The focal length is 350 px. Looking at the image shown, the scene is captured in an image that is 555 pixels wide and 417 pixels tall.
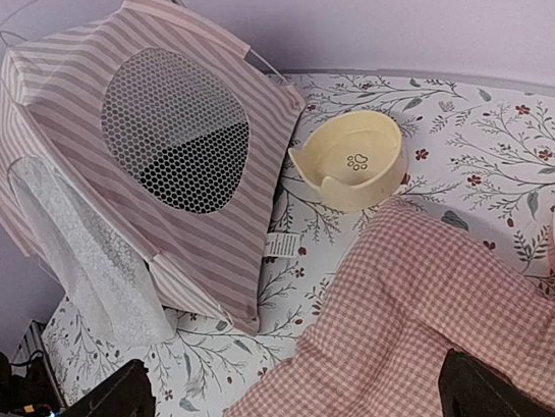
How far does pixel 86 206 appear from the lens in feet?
1.000

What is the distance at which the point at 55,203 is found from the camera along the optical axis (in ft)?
1.053

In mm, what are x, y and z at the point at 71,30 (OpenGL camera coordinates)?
(-230, 195, -304)

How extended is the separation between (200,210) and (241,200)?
6.0 cm

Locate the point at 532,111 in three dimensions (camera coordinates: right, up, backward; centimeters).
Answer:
(30.4, 11.6, -32.7)

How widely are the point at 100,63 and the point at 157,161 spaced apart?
0.386 ft

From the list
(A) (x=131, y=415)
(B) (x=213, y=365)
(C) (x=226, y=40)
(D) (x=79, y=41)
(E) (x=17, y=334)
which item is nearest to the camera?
(A) (x=131, y=415)

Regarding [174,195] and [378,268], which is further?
[174,195]

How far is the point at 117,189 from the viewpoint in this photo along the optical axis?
0.276m

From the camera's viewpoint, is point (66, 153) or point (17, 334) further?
point (17, 334)

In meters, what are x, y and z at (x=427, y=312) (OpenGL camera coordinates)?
(0.118, -0.083, -0.249)

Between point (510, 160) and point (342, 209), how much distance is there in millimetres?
198

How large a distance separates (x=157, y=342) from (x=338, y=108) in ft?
1.343

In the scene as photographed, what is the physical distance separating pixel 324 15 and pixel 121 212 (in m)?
0.432

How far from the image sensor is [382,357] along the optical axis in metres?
0.245

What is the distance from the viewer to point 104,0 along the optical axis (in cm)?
56.0

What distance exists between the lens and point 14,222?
38.6cm

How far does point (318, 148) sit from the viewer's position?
433 millimetres

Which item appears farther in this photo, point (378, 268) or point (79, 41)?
point (79, 41)

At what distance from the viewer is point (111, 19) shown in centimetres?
31.5

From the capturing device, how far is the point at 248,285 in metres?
0.361

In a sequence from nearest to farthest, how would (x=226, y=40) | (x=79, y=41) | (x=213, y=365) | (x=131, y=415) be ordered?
(x=131, y=415) < (x=79, y=41) < (x=213, y=365) < (x=226, y=40)

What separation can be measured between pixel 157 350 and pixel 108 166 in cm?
25.4
